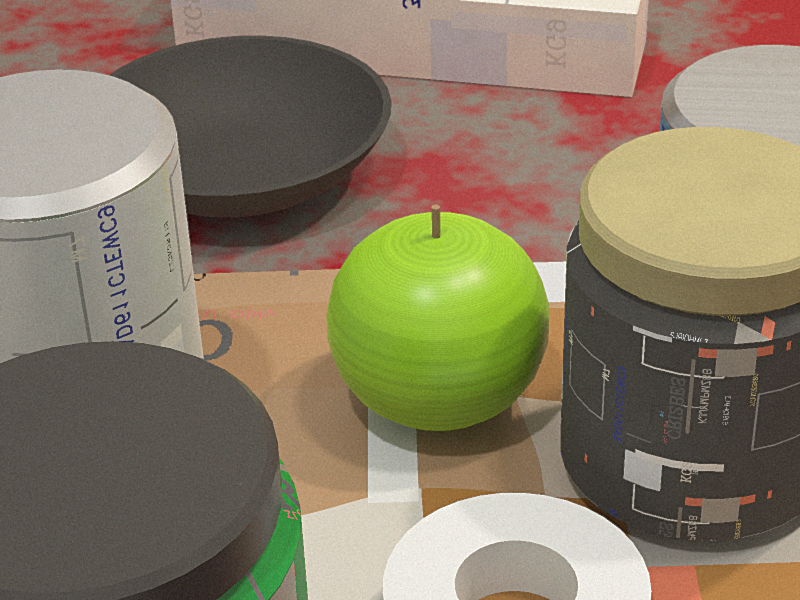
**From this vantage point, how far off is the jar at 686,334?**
About 45.0 cm.

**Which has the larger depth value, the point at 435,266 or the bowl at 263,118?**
The bowl at 263,118.

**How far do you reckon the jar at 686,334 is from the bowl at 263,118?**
About 27.5 cm.

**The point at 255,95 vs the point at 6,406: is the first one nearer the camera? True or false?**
False.

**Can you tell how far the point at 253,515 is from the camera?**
About 33.9 cm.

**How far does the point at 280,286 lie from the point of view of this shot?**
About 60.1 cm.

